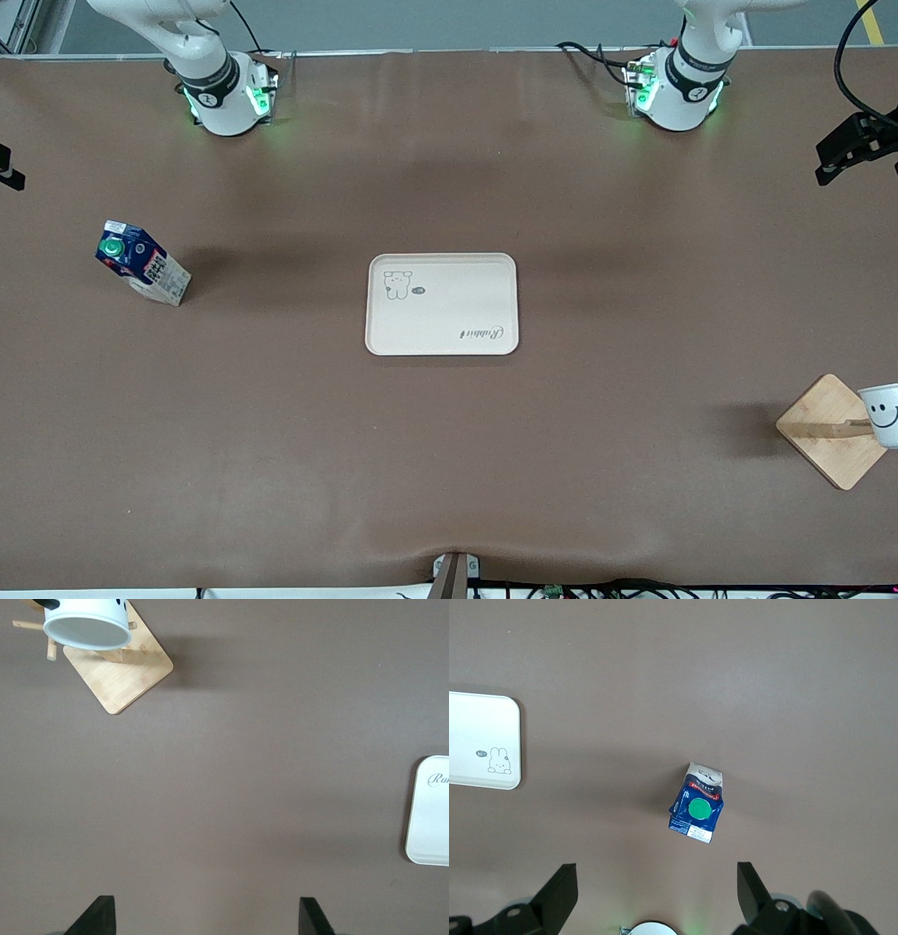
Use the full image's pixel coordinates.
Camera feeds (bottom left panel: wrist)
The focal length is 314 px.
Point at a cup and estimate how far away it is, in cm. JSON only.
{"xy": [88, 628], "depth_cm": 35.4}
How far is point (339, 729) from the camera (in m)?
0.610
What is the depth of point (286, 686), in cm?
60.2
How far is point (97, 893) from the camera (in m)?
0.679
